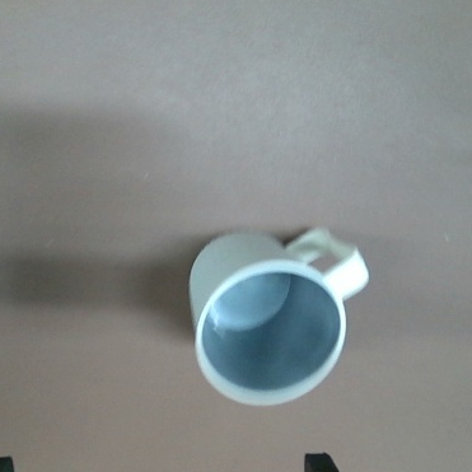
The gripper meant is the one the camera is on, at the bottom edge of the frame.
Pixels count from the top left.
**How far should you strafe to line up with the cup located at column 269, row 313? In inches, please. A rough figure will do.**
The left/right displacement of the cup located at column 269, row 313 relative to the tool tip is 3 inches to the right.

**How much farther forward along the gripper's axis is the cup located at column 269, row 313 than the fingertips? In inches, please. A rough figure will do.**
For the fingertips to be even with the cup located at column 269, row 313, the arm must advance 8 inches.

